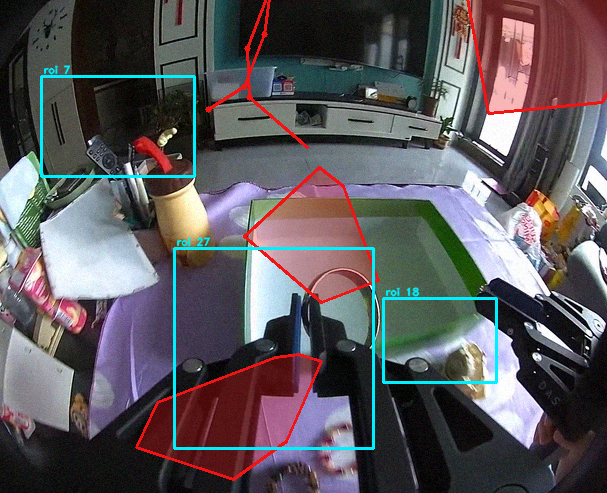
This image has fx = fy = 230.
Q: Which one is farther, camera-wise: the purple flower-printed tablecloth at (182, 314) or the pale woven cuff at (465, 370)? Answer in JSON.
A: {"estimate": "purple flower-printed tablecloth"}
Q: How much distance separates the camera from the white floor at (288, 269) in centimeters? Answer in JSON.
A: {"estimate_cm": 30.9}
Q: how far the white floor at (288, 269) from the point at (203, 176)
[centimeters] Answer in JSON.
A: {"estimate_cm": 129.9}
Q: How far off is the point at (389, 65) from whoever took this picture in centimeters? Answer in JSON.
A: {"estimate_cm": 153.9}
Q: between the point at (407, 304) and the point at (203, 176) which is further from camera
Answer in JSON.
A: {"estimate": "point at (203, 176)"}
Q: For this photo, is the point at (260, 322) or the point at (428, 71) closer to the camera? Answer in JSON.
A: {"estimate": "point at (260, 322)"}
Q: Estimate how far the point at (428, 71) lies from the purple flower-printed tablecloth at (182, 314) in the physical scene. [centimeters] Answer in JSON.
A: {"estimate_cm": 262.4}
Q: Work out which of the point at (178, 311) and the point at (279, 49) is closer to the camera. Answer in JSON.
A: {"estimate": "point at (178, 311)"}
